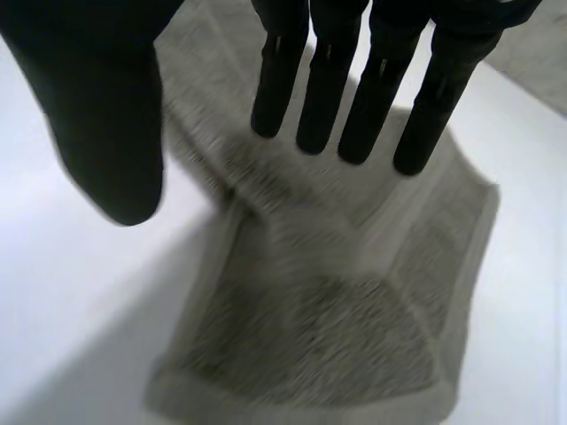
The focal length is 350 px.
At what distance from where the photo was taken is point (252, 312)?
7.03 inches

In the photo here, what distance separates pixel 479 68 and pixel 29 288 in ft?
2.278

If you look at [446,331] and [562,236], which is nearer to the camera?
[446,331]

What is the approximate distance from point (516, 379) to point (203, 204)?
0.233m

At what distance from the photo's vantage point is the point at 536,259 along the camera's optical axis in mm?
313

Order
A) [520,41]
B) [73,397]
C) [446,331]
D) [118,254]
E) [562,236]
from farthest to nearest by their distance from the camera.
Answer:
[520,41] → [562,236] → [446,331] → [118,254] → [73,397]

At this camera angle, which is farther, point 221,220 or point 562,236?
point 562,236

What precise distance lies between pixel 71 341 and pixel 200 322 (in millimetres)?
57

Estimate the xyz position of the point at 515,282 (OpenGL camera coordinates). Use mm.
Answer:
(193, -60, -284)

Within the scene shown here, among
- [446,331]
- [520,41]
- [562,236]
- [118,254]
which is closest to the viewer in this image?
[118,254]

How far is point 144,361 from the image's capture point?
158 mm

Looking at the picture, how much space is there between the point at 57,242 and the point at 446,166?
321mm

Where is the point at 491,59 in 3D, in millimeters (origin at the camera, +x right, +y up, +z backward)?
(384, 273, -629)

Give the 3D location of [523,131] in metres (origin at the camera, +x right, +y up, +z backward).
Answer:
(0.344, 0.111, -0.490)

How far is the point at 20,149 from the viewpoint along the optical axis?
19.4 centimetres

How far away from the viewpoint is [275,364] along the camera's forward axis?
0.559ft

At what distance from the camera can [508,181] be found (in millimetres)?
379

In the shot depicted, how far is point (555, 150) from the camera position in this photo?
0.493 m

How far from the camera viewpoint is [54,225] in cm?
17.8

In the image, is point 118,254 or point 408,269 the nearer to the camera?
point 118,254

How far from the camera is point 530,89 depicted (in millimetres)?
623

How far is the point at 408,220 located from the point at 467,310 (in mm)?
74

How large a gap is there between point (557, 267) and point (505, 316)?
0.109 metres
